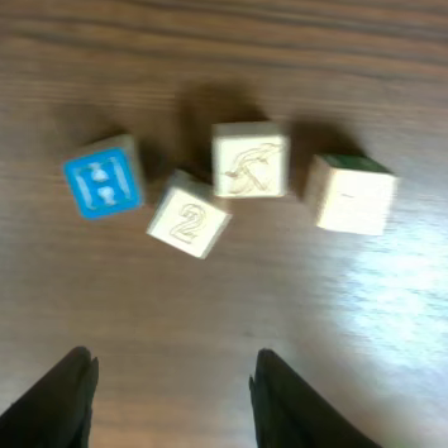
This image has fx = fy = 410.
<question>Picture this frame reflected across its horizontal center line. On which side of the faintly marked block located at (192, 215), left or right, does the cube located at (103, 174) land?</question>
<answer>left</answer>
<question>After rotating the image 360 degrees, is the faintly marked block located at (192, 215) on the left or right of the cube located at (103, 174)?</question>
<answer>right</answer>
